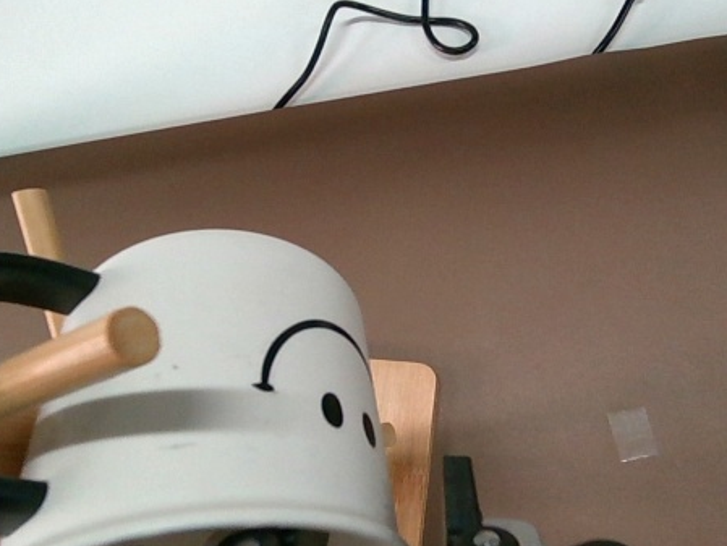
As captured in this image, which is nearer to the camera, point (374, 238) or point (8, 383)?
point (8, 383)

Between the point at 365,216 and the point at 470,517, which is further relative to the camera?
the point at 365,216

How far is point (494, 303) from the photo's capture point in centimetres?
43.2

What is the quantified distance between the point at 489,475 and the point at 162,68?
456 millimetres

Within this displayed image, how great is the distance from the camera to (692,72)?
0.452m

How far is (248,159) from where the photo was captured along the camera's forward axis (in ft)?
1.721

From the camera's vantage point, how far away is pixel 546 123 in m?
0.468

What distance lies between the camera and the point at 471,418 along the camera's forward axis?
1.344 feet

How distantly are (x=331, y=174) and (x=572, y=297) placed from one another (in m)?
0.209

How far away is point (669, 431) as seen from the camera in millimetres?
376

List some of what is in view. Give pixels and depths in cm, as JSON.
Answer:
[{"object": "wooden peg", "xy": [46, 373], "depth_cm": 10.8}]

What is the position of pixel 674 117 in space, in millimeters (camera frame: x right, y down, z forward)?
(231, -116, 444)

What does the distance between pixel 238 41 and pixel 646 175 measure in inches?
14.81

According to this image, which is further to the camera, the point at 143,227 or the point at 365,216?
the point at 143,227

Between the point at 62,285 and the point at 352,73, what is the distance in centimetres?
41.5

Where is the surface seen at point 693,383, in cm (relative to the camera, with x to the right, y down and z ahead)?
(21.0, 7.0, 38.1)

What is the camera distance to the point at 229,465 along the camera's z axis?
13.3cm

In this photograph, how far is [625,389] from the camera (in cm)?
39.1
